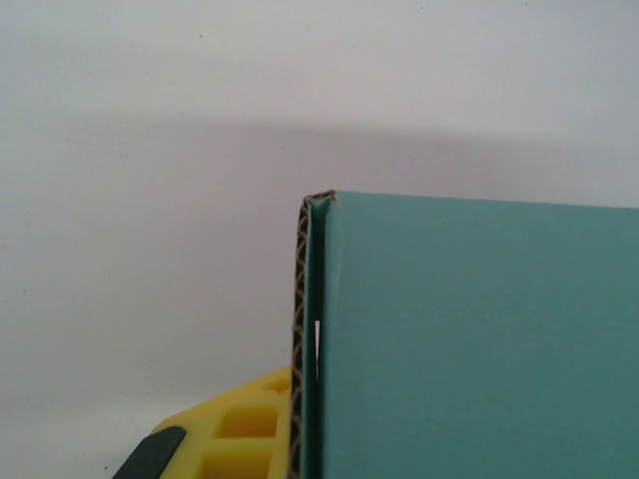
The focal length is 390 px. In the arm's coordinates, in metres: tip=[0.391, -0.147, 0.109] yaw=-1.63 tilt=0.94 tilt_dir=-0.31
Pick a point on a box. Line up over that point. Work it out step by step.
Box: at (468, 339)
Going straight down, the gripper lands at: (324, 384)
Error right in the image ≈ 0.005 m
Error up in the image ≈ 0.001 m
Image right, in the arm's axes = (cos(yaw), sin(yaw)) = (cos(-1.63), sin(-1.63)) = (-0.059, -0.998)
Image up, in the arm's axes = (-sin(yaw), cos(yaw)) = (0.998, -0.059)
Move = error right × image right + error up × image up = 0.005 × (-0.059, -0.998) + 0.001 × (0.998, -0.059) = (0.001, -0.005) m
Target = tip + move = (0.391, -0.147) + (0.001, -0.005) = (0.392, -0.152) m
Distance to move = √(0.001² + (-0.005)²) = 0.005 m
Lined up already (within 0.02 m)? 0.005 < 0.02, so yes
